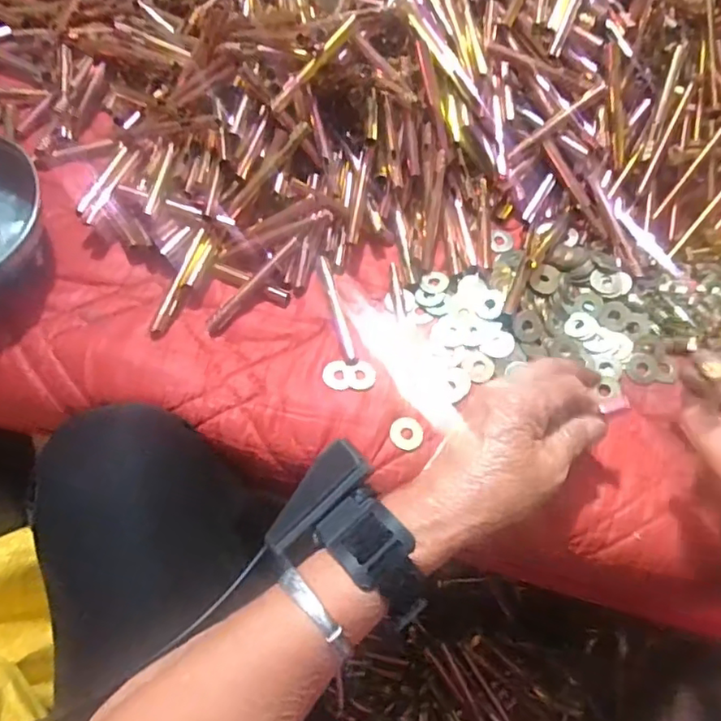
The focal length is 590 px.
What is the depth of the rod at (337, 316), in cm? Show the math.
Endpoints: (320, 254), (353, 364)
Real size ≈ 8.4 cm
Size in pixels = √((353 - 320)² + (364 - 254)²) = 115 px
Distance = focal length · real size / size in pixels = 590 · 8.4 / 115 = 43.1 cm
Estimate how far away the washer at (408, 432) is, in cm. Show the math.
Endpoints: (406, 417), (406, 451)
Real size ≈ 2.3 cm
Size in pixels = 451 - 417 = 34 px
Distance = focal length · real size / size in pixels = 590 · 2.3 / 34 = 39.9 cm
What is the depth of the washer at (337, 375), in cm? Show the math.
Endpoints: (335, 360), (335, 390)
Real size ≈ 2.1 cm
Size in pixels = 390 - 360 = 30 px
Distance = focal length · real size / size in pixels = 590 · 2.1 / 30 = 41.3 cm
